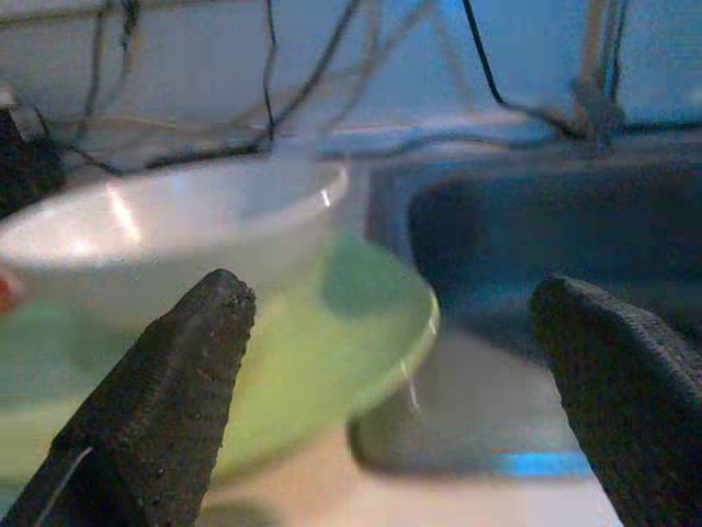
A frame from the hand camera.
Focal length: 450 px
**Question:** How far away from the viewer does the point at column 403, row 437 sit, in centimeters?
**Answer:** around 17.0 centimeters

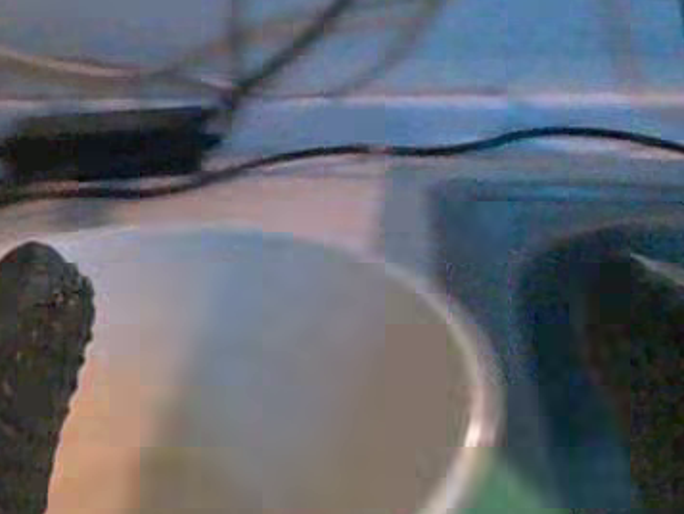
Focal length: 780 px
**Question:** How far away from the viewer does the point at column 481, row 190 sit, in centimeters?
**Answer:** around 46.0 centimeters

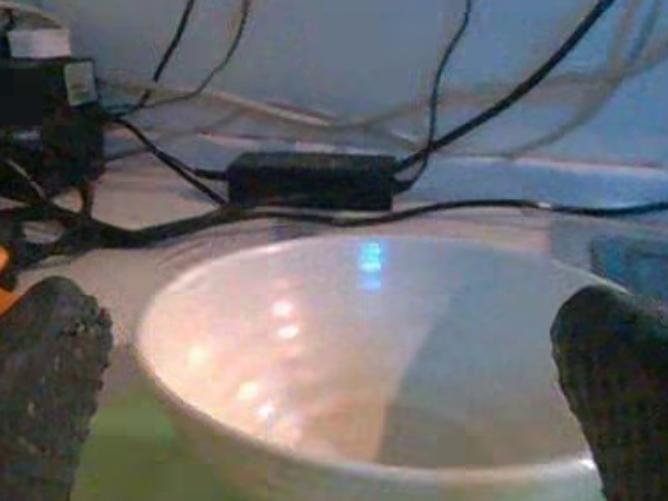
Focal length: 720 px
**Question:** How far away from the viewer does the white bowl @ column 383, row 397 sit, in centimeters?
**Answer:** around 26.9 centimeters

